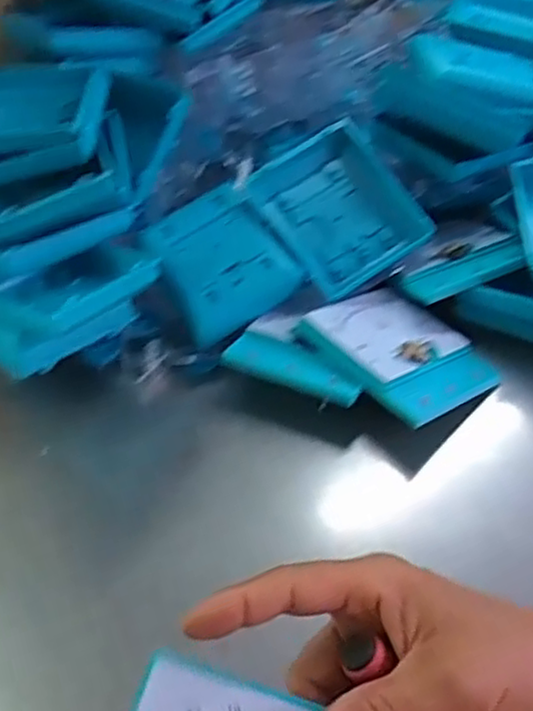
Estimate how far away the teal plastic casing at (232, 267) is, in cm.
51.8
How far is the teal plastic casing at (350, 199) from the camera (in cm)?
52.9
